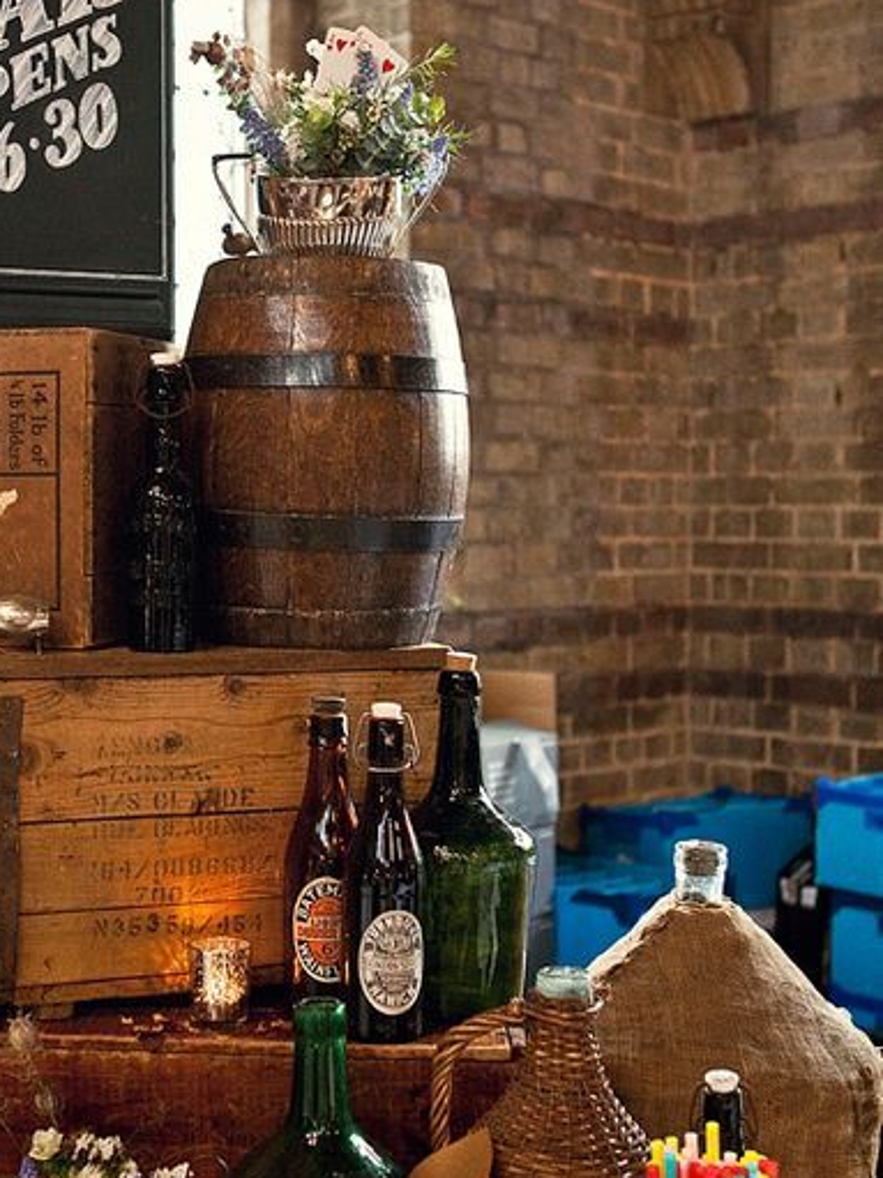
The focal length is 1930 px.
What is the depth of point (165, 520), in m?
1.871
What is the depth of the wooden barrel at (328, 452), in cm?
189.1
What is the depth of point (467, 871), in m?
1.798
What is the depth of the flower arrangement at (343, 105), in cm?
190.4
